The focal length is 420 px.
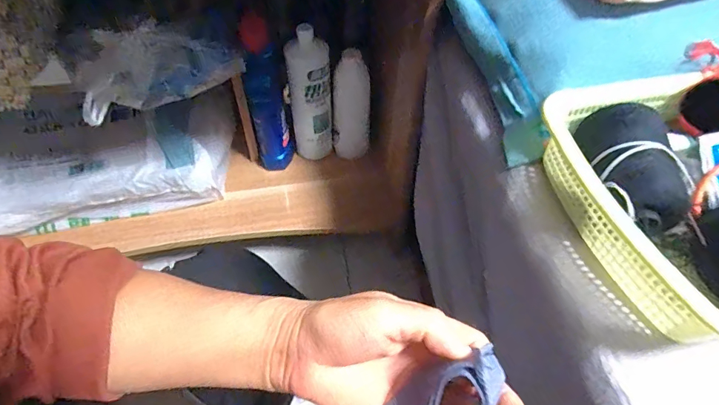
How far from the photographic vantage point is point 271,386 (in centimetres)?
24.8

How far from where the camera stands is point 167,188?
71.9 centimetres

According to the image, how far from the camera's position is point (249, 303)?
0.260 m

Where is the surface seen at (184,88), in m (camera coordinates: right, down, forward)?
(-0.268, -0.175, 0.637)

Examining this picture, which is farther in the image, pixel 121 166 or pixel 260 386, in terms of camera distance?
pixel 121 166

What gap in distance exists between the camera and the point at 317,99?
0.743 m

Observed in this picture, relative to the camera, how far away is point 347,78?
2.449 ft

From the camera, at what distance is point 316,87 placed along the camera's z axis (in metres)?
0.720

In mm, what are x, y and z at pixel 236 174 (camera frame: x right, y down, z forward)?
(-242, -54, 813)

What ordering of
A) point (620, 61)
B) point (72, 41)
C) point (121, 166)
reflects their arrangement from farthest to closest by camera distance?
point (121, 166) > point (72, 41) > point (620, 61)

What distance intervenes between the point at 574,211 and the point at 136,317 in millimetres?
325

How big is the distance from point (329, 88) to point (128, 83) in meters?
0.314

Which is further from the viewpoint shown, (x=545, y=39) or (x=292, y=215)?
(x=292, y=215)

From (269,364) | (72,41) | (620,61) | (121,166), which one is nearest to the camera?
(269,364)

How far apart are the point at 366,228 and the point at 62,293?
0.526m

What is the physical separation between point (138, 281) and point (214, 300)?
0.186 ft

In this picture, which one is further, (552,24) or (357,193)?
(357,193)

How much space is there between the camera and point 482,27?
0.417m

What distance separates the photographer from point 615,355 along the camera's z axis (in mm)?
279

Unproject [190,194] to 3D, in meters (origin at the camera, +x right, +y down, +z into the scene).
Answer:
(-0.300, -0.014, 0.739)

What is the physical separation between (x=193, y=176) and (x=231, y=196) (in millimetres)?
102

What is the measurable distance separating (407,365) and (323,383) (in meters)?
0.049

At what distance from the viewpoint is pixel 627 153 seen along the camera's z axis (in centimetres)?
29.9
